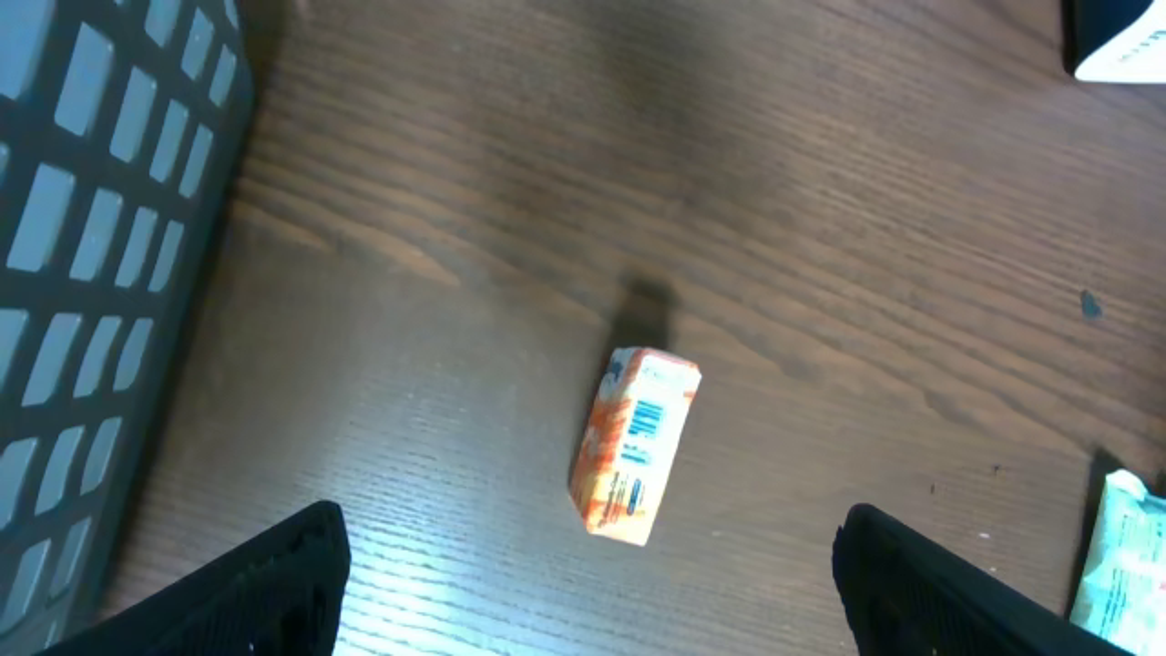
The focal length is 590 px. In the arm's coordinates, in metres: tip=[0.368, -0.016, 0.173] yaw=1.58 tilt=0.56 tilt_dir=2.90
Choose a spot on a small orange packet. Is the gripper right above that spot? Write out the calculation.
Small orange packet: at (649, 383)
Where the gripper would land: (524, 433)
Offset right in the picture ≈ 0.045 m
Offset up in the picture ≈ 0.025 m
Picture right, in the arm's axes = (cos(yaw), sin(yaw)) = (cos(1.58), sin(1.58)) = (-0.009, 1.000)
Picture up, in the arm's axes = (-sin(yaw), cos(yaw)) = (-1.000, -0.009)
Move = offset right × picture right + offset up × picture up = 0.045 × (-0.009, 1.000) + 0.025 × (-1.000, -0.009) = (-0.025, 0.045) m
Goal = tip + move = (0.368, -0.016) + (-0.025, 0.045) = (0.343, 0.029) m
Distance to move = √((-0.025)² + 0.045²) = 0.051 m
Lined up (within 0.02 m)? 0.051 ≥ 0.02, so no
